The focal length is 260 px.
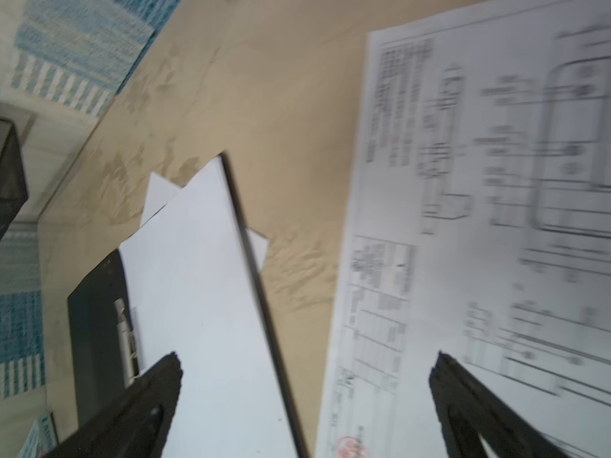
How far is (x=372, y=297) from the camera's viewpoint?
6.47 inches

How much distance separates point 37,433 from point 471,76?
845 mm

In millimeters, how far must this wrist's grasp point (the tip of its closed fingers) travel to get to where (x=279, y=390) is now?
126

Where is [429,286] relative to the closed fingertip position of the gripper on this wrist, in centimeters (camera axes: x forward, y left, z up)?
(5.1, -7.1, 1.9)

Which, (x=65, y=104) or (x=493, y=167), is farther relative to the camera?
(x=65, y=104)

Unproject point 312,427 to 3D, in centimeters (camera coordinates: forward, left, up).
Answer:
(18.7, -0.5, -13.4)

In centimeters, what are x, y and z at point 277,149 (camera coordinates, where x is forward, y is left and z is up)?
(20.9, 2.2, 6.0)

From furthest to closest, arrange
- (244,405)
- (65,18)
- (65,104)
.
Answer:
(65,104) > (65,18) > (244,405)

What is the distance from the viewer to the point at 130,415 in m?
0.070

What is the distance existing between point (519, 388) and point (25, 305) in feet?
3.043

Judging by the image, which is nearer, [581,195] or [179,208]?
[581,195]

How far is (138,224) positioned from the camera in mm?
340

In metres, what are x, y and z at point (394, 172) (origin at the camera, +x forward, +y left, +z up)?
(0.158, -0.054, 0.033)

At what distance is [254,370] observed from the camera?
0.707 feet

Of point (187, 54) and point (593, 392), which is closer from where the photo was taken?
point (593, 392)

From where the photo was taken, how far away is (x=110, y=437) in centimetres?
6.3

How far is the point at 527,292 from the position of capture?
0.123m

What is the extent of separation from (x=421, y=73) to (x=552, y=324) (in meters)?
0.139

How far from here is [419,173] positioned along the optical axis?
5.89 inches

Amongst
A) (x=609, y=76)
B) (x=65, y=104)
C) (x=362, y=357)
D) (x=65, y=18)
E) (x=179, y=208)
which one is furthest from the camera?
(x=65, y=104)

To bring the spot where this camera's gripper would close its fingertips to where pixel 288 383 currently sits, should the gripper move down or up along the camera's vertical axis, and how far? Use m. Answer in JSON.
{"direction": "down", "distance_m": 0.061}

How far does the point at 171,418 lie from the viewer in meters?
0.090

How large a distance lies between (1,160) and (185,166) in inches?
13.38

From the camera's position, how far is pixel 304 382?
0.192m

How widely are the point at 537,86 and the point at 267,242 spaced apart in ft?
0.604

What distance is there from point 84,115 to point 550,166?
0.601m

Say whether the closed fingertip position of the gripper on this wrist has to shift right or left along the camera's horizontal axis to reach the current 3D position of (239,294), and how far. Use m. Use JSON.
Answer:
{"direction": "left", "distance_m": 0.057}
